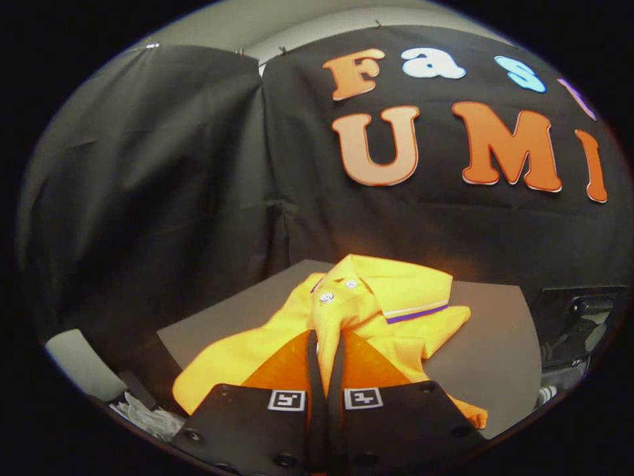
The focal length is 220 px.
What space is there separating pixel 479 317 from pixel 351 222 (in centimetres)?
73.5

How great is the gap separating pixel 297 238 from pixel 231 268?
0.346 metres

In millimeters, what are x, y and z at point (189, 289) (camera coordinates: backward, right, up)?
(-668, -464, -206)

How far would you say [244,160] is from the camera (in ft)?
2.571

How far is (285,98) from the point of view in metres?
0.813

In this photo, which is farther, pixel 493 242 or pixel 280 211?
pixel 280 211

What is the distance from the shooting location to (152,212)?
537 mm

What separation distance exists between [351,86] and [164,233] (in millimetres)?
948

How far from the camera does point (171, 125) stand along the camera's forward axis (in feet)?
1.672

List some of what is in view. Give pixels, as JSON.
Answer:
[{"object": "bright orange-yellow polo shirt", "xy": [373, 297]}]

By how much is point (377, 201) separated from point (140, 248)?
0.856 m

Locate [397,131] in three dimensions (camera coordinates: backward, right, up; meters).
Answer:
(-0.646, 0.279, 0.437)

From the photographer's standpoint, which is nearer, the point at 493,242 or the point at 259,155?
the point at 493,242

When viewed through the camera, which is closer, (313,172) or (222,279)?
(222,279)

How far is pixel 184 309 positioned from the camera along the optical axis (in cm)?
65.1

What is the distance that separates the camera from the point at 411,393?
55 millimetres

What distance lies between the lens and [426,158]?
620 millimetres

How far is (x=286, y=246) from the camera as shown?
1011 millimetres
